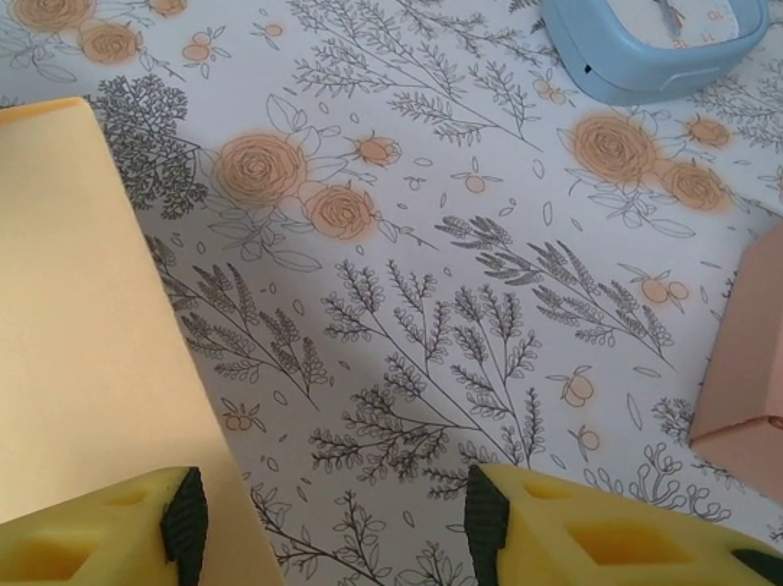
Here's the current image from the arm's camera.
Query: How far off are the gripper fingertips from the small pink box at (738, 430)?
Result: 16.7 cm.
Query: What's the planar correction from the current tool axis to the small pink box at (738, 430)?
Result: Right 13.7 cm and down 5.4 cm.
